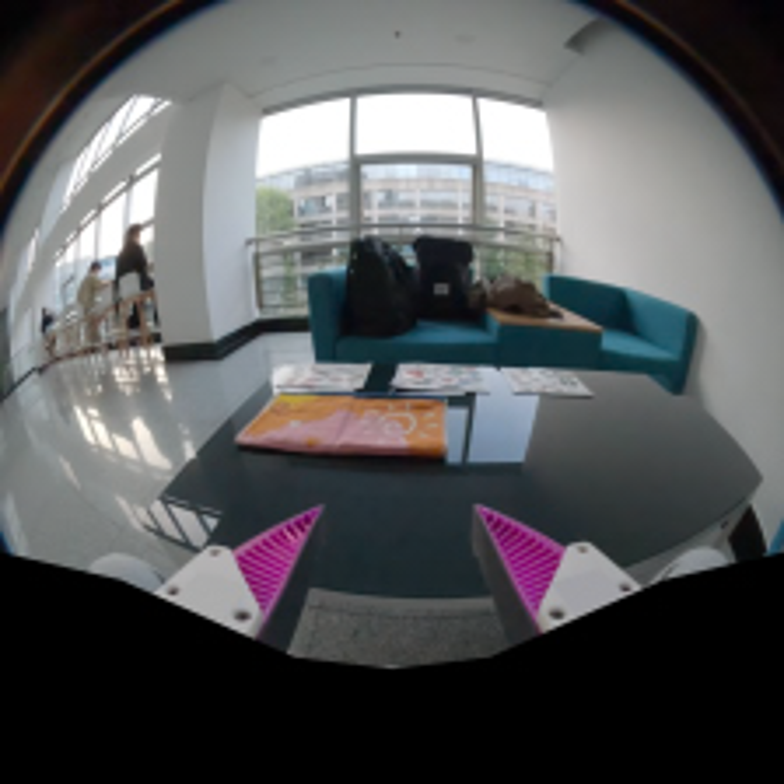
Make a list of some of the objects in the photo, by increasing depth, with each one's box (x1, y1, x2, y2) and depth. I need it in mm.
orange folded cloth: [234, 396, 448, 458]; 501 mm
black backpack: [346, 234, 416, 336]; 1047 mm
brown bag: [486, 276, 553, 318]; 1093 mm
teal sofa: [308, 270, 497, 364]; 1095 mm
black backpack: [413, 234, 476, 318]; 1386 mm

